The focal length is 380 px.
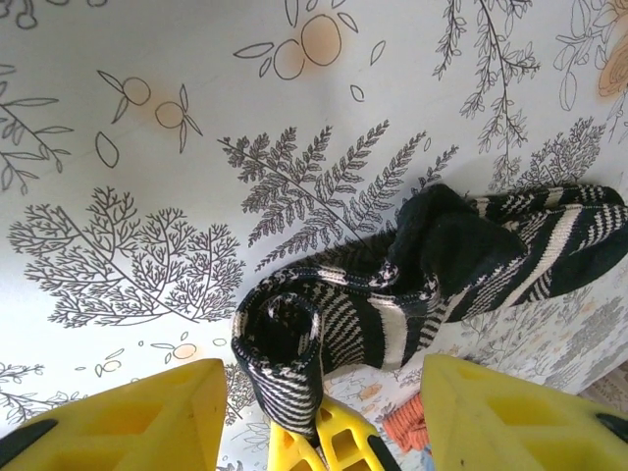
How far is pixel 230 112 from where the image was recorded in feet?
0.330

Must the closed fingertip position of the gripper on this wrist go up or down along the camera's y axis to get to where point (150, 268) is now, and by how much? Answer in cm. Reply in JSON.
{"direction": "up", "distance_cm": 2.4}

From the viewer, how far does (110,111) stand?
88mm

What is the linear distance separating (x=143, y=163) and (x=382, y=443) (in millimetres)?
147

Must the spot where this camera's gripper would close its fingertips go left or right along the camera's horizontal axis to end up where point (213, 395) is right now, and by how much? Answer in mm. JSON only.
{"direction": "left", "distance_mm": 24}

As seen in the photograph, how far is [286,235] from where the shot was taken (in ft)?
0.447

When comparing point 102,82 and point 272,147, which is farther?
point 272,147

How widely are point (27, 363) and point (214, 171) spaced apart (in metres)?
0.088

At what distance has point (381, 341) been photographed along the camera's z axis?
0.575 ft

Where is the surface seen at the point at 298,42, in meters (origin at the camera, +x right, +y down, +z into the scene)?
(-0.005, -0.049, 0.097)

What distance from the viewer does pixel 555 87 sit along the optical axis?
0.151m

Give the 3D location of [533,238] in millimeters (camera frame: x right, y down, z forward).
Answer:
(108, 1, 190)

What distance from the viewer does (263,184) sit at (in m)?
0.119

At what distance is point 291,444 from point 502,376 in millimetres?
118

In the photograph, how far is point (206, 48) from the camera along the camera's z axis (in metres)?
0.089

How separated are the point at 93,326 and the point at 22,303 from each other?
2.2cm

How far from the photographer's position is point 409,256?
13.7 cm

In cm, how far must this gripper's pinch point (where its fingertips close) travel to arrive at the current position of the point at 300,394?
4.6

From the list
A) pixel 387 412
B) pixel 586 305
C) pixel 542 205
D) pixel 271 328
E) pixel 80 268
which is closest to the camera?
pixel 80 268

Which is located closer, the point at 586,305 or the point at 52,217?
the point at 52,217

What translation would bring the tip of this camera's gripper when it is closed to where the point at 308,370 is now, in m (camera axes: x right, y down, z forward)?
(-0.005, 0.010, 0.032)

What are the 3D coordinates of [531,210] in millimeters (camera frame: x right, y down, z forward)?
(103, -12, 183)

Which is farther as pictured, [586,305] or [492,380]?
[586,305]

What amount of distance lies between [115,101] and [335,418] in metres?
0.149

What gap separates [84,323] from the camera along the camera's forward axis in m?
0.121

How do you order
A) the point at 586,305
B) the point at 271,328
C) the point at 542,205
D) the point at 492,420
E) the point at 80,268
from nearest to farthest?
the point at 492,420 < the point at 80,268 < the point at 271,328 < the point at 542,205 < the point at 586,305

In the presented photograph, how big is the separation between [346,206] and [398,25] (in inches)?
2.38
